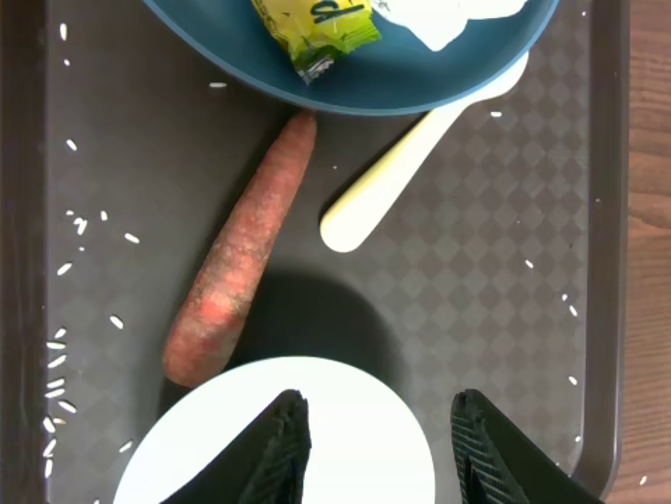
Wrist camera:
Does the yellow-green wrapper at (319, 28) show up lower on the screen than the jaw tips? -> no
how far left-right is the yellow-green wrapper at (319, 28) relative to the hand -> left 1.0 inches
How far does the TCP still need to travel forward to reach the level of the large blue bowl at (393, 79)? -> 5.6 inches
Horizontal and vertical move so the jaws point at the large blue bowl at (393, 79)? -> right 0.3 inches; up 2.1 inches
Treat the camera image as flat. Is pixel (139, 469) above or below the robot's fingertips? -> below
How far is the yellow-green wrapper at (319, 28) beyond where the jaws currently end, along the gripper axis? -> 6.0 inches
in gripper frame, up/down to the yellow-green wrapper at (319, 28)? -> up 2.9 inches
